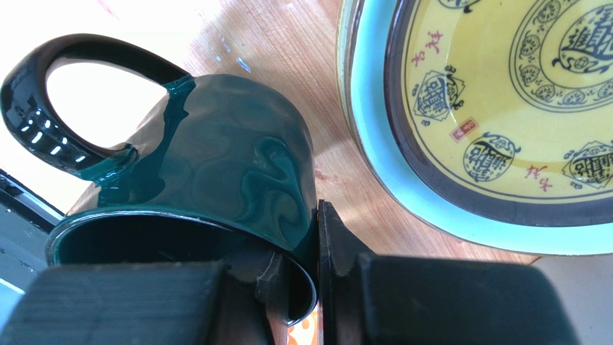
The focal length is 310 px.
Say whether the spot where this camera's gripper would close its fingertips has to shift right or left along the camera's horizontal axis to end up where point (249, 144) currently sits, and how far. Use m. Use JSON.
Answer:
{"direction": "left", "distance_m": 0.017}

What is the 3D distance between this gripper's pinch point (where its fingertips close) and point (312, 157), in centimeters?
2.8

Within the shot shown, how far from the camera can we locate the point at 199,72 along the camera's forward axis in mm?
163

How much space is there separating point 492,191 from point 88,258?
0.17 meters

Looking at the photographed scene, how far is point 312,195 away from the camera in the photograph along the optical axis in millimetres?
119

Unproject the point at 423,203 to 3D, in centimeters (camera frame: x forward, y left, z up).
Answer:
(14.9, -5.9, -1.5)

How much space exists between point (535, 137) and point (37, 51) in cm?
18.1

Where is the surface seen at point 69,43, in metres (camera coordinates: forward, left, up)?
(0.090, 0.069, 0.038)

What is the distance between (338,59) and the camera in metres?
0.12

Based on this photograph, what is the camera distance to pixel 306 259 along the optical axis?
9.5 cm

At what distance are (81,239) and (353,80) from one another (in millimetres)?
110

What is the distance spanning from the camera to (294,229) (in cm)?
9.5

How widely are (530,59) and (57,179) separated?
29.6 cm

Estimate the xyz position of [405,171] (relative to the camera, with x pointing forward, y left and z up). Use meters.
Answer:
(0.139, -0.046, 0.000)

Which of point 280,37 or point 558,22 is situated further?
point 280,37

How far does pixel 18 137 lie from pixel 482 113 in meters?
0.16

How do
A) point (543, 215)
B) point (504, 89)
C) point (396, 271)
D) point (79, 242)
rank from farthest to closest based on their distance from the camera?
point (543, 215) → point (504, 89) → point (79, 242) → point (396, 271)

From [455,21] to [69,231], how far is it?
14.3cm

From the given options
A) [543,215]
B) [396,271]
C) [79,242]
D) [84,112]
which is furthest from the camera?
[84,112]

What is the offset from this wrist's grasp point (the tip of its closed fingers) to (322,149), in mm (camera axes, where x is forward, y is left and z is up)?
(33, -12, 30)

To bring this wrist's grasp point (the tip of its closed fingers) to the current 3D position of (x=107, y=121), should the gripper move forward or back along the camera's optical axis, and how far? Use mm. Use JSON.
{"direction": "forward", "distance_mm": 41}

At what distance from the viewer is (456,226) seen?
156mm

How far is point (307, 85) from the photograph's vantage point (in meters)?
0.16

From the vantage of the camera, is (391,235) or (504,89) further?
(391,235)

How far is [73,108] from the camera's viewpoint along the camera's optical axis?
0.615ft

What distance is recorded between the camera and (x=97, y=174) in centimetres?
8.7

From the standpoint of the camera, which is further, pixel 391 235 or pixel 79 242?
pixel 391 235
